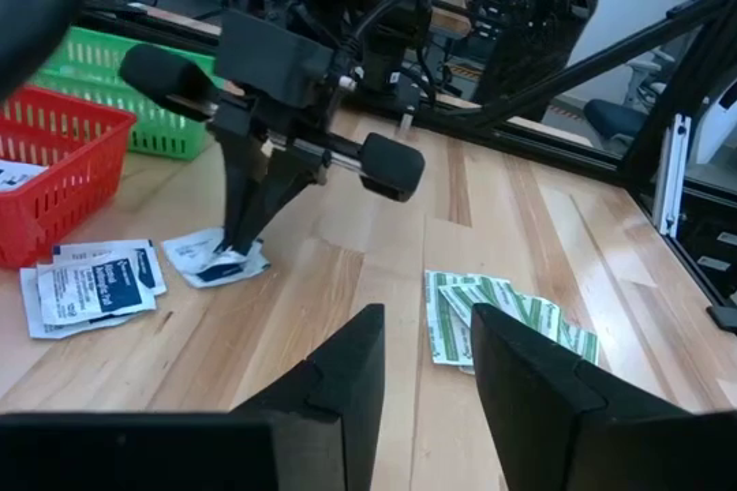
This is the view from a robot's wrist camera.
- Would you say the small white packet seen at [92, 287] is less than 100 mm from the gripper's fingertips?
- No
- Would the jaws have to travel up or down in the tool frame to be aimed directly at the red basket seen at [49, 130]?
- In the gripper's own frame, the vertical direction toward the red basket seen at [49, 130] is up.
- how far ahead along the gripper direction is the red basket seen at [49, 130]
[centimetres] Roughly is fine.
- About 20 cm along the axis.
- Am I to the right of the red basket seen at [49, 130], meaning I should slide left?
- Yes
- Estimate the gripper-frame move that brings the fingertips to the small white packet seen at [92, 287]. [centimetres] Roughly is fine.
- Move 17 cm left, 4 cm down and 11 cm forward.
